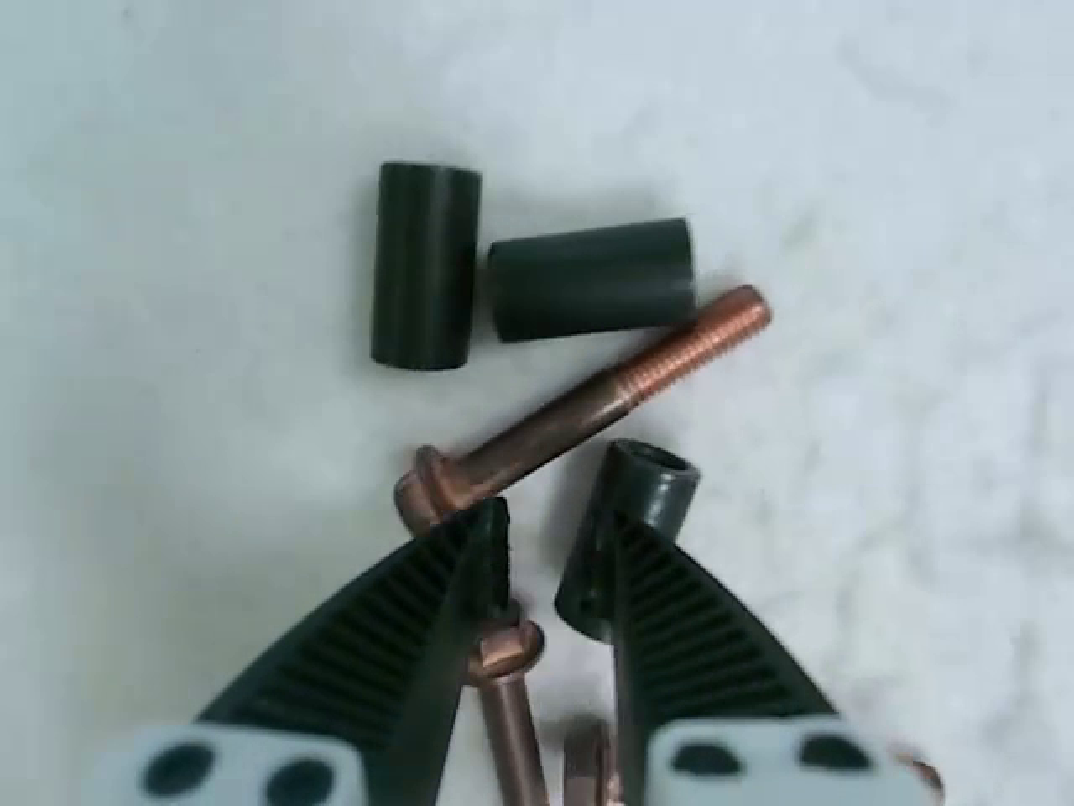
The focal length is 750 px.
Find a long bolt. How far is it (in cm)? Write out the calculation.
Location: (579, 403)
Edge pixels: (396, 505), (764, 299)
Apparent size = √((764 - 396)² + (505 - 299)²) = 422 px
Actual size ≈ 7.7 cm
Distance from the camera = focal length × actual size / apparent size = 750 × 7.7 / 422 = 13.7 cm
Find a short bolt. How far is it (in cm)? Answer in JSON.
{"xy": [504, 654], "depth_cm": 14.5}
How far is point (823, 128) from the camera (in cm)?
12.9
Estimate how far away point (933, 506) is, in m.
0.144
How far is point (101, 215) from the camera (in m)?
0.145
